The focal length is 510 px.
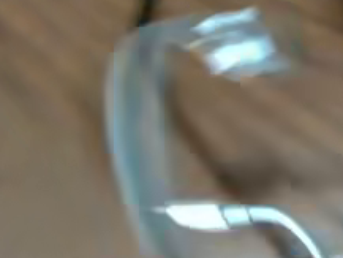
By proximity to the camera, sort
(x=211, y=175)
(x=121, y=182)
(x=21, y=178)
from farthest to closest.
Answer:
(x=21, y=178), (x=121, y=182), (x=211, y=175)

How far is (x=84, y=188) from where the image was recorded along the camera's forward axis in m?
0.221

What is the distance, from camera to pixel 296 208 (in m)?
0.158

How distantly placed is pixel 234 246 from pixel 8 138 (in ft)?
0.422

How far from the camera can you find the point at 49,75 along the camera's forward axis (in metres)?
0.237

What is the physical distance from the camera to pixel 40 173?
0.240m

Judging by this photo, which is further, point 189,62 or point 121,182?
point 121,182

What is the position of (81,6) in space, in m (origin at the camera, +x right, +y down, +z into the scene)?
(-0.036, -0.050, 0.225)

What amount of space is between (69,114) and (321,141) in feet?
0.380

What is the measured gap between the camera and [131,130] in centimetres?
20.4

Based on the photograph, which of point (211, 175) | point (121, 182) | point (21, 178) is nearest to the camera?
point (211, 175)

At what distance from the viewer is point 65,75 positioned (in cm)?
23.0

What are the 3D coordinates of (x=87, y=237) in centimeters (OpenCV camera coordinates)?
(-3.2, 4.4, 21.9)

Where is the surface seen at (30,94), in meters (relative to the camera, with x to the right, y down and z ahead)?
(-0.060, -0.015, 0.245)

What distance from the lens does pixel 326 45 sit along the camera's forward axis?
153 mm

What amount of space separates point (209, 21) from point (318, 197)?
0.073m

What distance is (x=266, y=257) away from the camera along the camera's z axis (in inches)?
6.48

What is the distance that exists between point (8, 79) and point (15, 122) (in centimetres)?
2.0

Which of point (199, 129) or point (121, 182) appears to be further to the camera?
point (121, 182)

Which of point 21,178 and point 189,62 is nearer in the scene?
point 189,62

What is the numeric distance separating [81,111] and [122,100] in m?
0.024

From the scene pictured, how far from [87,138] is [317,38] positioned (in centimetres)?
10.7

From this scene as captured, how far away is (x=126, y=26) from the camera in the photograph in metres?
0.208
